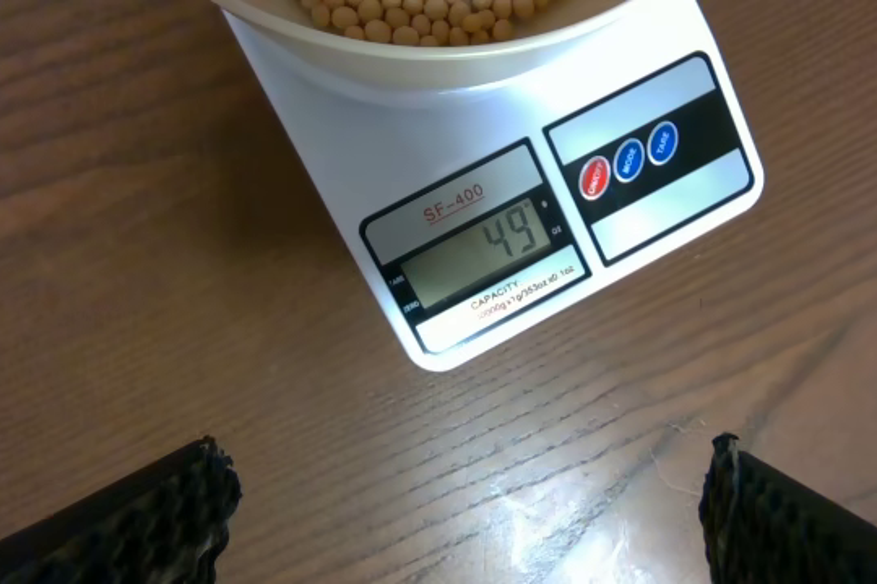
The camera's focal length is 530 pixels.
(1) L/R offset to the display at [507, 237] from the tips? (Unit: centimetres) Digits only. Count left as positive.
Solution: -1.3
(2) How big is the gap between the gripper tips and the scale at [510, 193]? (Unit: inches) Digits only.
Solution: 4.6
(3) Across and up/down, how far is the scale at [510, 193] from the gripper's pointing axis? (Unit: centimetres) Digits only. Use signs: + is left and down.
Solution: [-1.4, -2.2]
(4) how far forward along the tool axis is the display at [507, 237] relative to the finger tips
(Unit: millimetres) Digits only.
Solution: 108
